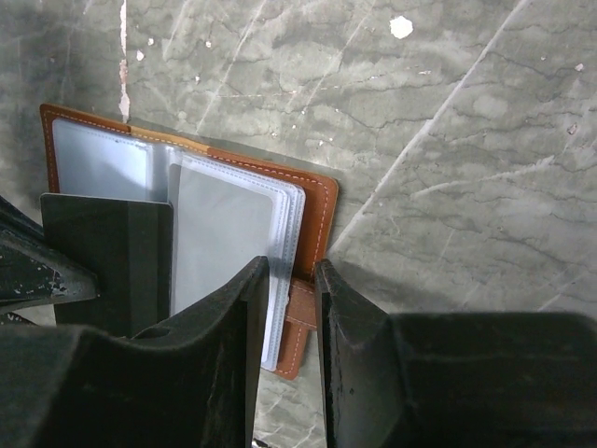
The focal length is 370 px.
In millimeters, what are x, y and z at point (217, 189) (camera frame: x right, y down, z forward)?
(-37, -14, 156)

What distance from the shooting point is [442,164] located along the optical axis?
131mm

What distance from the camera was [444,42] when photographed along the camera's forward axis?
11.9 cm

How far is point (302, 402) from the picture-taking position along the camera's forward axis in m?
0.193

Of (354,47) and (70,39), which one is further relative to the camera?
(70,39)

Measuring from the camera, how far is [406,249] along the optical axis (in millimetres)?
146

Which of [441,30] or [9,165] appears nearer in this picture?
[441,30]

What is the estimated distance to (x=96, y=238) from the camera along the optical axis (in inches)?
6.49

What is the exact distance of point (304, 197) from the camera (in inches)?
5.70

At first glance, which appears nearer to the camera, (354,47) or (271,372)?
(354,47)

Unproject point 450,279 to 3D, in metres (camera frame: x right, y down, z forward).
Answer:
(0.057, 0.023, 0.144)

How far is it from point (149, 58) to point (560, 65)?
0.509 ft

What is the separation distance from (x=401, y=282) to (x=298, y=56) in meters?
0.098

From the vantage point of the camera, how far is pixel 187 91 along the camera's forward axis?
15.8cm

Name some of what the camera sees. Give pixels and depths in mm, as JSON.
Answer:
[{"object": "thin grey card", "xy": [108, 261], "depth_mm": 170}]

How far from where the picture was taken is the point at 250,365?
0.108m

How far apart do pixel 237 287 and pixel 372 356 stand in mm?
74

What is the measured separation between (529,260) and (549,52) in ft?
0.227
